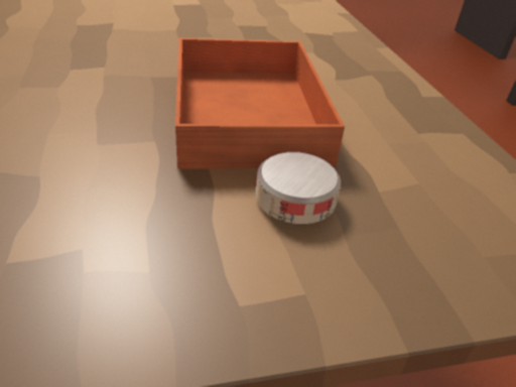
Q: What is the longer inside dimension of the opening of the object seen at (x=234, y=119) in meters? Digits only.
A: 0.248
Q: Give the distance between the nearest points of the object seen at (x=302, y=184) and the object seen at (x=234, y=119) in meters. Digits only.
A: 0.016
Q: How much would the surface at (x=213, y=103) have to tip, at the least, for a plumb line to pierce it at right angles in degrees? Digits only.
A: 0
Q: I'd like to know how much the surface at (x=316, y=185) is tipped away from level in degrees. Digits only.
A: 0
